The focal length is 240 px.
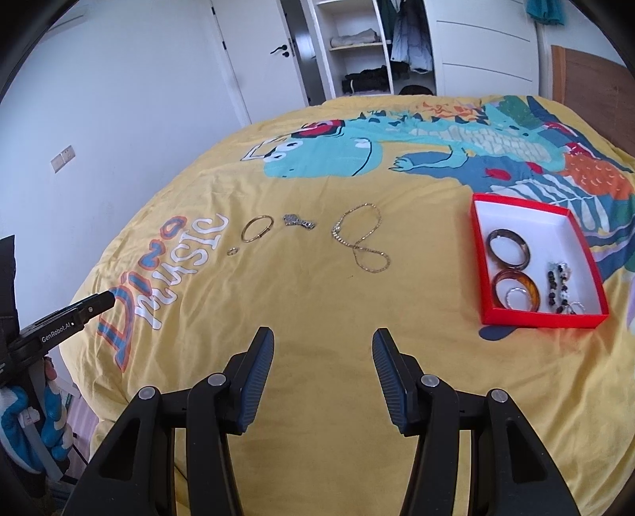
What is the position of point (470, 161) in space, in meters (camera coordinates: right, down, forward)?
(0.329, -0.246, 0.437)

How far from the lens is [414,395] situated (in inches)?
2.69

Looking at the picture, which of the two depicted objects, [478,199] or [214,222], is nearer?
[478,199]

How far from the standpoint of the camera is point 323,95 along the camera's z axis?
161.6cm

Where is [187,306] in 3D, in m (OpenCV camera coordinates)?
(-0.209, 0.055, 0.334)

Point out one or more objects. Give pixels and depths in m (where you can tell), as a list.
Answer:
- white door (258, 60)
- small ring (232, 251)
- silver watch (299, 221): 0.416 m
- chain necklace (355, 247)
- gold bangle (258, 227)
- red box (488, 254)

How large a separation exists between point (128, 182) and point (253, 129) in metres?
0.968

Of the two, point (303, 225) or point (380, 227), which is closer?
point (380, 227)

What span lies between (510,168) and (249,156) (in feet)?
2.461

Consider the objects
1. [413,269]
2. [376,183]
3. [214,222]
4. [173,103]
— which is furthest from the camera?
[173,103]

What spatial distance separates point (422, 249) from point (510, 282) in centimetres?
13.3

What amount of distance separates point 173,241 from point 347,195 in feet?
1.271

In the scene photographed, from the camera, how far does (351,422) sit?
19.6 centimetres

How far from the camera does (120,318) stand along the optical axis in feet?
1.123

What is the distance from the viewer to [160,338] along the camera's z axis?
0.974ft

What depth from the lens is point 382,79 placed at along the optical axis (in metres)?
1.185

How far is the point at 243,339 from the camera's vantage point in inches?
11.05

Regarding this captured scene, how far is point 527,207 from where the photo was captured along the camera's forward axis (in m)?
0.285
